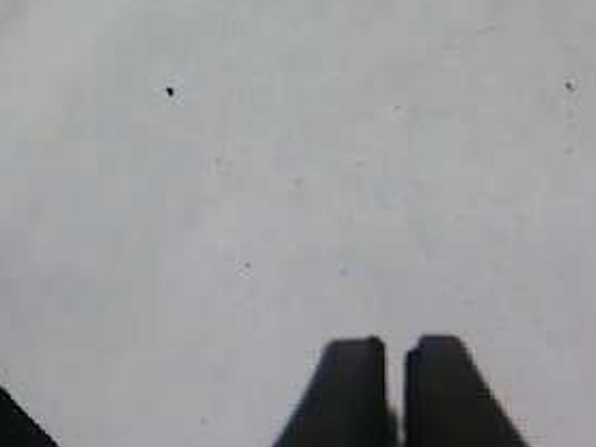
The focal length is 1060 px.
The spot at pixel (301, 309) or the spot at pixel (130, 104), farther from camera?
The spot at pixel (130, 104)
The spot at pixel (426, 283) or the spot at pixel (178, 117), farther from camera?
The spot at pixel (178, 117)
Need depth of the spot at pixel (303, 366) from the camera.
About 13.0in
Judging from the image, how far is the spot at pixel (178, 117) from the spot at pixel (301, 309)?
About 3.5in
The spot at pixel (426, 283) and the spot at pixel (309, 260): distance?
About 1.7in
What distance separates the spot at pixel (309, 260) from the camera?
About 13.3in
